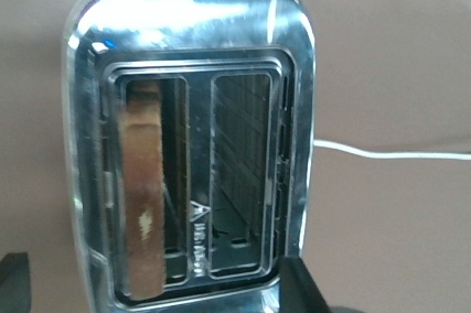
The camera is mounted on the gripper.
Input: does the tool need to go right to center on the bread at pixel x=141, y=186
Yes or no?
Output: No.
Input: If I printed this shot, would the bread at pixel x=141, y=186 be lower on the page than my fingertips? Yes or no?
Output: No.
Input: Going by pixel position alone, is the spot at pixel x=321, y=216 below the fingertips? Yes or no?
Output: No.
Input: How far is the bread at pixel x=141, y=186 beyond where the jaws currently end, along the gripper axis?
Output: Approx. 6.2 centimetres.
